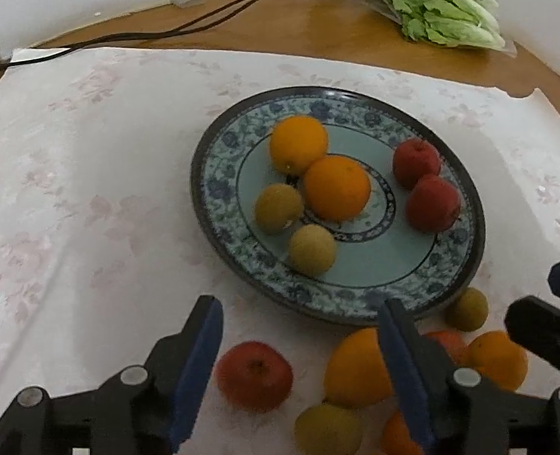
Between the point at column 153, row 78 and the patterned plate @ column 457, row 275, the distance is 26.4 cm.
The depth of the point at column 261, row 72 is 29.7 cm.
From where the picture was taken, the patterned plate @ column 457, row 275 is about 18.0 cm away.
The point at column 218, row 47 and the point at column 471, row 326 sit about 31.2 cm from each other.
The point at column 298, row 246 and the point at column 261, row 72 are 19.3 cm apart.
